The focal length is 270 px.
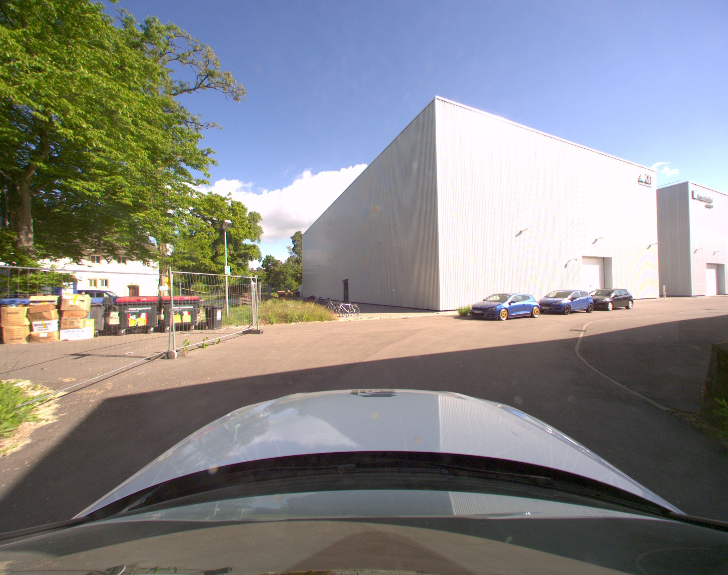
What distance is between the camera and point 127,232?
10649mm

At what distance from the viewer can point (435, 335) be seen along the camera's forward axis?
9008 millimetres

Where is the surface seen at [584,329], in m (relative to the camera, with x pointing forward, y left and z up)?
(11.00, -8.69, -1.74)

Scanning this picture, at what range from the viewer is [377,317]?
15.5 meters

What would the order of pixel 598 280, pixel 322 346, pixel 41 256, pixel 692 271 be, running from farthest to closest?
pixel 692 271 → pixel 598 280 → pixel 41 256 → pixel 322 346

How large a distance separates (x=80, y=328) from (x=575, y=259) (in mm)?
32182

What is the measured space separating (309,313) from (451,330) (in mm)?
7414

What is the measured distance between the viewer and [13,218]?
9.63 m

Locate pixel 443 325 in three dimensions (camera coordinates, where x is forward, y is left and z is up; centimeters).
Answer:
(1148, -313, -164)

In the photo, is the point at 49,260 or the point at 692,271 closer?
the point at 49,260

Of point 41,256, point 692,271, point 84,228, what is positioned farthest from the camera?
point 692,271

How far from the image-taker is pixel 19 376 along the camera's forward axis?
521 centimetres

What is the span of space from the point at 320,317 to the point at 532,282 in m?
17.5

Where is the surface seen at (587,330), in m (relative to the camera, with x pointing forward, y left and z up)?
(10.56, -8.49, -1.72)

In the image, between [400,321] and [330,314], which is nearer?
[400,321]

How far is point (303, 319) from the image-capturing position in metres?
13.9

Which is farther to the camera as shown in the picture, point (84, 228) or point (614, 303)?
point (614, 303)

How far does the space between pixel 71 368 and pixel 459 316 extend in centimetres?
1527

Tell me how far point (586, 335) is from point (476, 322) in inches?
168

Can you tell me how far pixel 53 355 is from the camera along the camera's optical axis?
6.80 m

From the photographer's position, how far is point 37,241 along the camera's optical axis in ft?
34.0

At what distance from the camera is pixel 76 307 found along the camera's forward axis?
9298 mm

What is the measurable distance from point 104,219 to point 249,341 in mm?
10627
